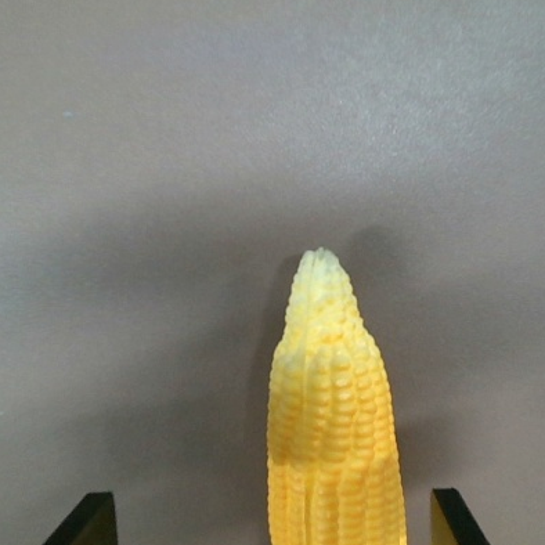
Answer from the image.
Input: Please report the distance between the fingertips and the corn at column 336, row 508. [centimeters] Round it.
Output: The gap is 2 centimeters.
